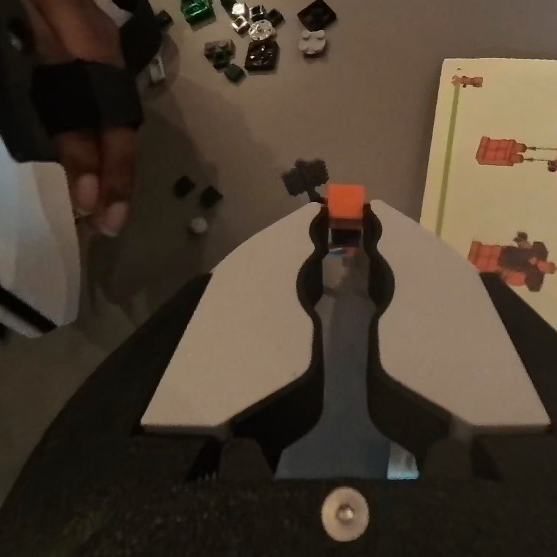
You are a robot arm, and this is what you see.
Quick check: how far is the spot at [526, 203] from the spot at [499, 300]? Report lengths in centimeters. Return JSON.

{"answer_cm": 8.3}

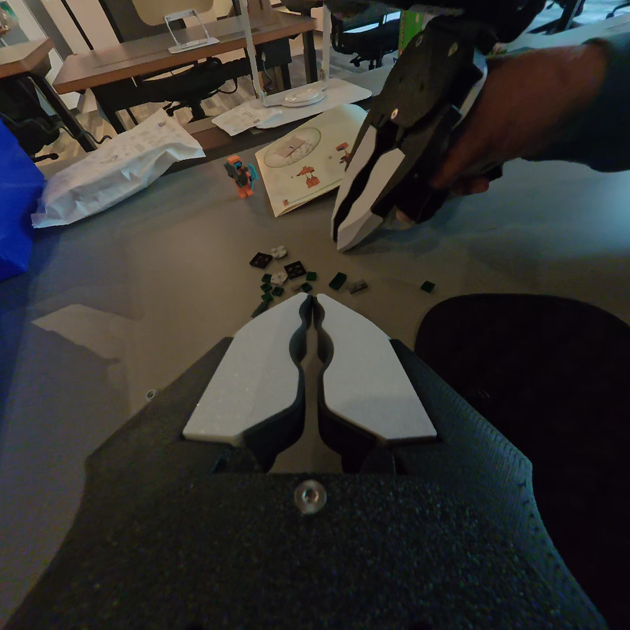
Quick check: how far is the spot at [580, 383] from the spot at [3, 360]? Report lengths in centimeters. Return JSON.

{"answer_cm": 40.6}

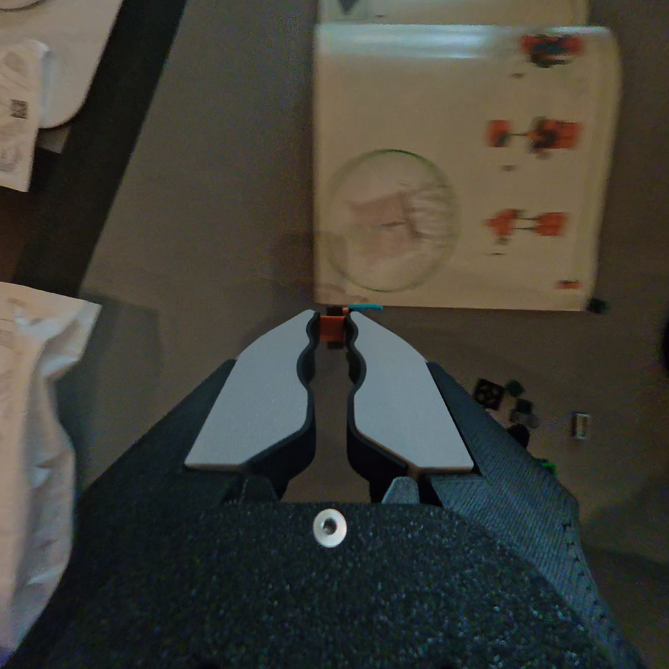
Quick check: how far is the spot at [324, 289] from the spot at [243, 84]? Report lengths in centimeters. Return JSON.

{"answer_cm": 15.9}

